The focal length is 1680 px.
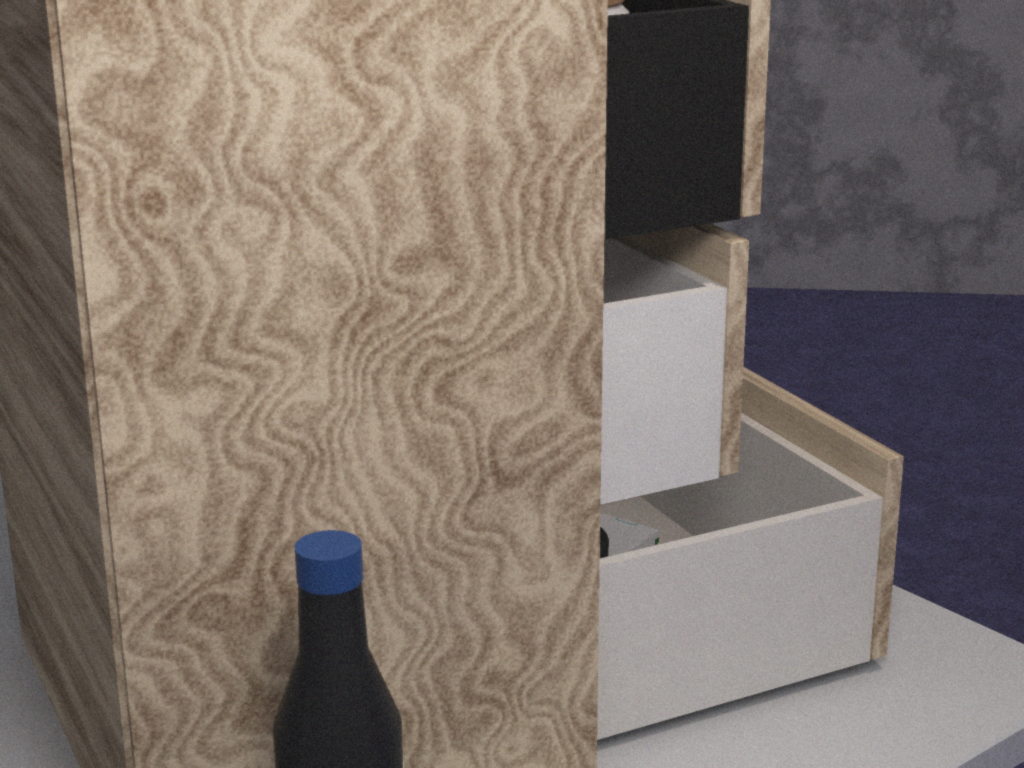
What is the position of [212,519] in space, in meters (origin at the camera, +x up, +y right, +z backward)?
(-0.066, -0.146, -0.820)

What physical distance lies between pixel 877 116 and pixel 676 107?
2.918m

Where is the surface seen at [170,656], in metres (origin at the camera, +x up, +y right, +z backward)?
(-0.135, -0.169, -0.835)

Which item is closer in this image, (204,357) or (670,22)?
(204,357)

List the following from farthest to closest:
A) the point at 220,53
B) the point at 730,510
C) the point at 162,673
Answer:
1. the point at 730,510
2. the point at 162,673
3. the point at 220,53

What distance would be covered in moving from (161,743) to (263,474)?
149mm

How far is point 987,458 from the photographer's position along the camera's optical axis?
2943mm

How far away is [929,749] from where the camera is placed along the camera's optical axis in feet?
3.303

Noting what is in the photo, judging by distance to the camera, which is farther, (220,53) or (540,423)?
(540,423)

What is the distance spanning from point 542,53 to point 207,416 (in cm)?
23.8

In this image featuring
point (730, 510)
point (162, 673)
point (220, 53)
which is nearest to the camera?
point (220, 53)

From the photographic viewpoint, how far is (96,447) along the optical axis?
30.97 inches

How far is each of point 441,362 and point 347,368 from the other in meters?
0.051

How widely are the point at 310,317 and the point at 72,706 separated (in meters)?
0.321

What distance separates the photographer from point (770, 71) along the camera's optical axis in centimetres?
366.8

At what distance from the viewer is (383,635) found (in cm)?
88.8

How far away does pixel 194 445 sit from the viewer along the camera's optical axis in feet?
2.636

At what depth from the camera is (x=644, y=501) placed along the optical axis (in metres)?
1.302

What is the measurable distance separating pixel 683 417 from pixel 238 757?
30.6 cm

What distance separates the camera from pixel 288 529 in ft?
2.760

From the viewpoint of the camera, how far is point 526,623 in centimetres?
92.8

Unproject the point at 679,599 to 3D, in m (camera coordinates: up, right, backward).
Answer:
(-0.127, 0.099, -0.994)
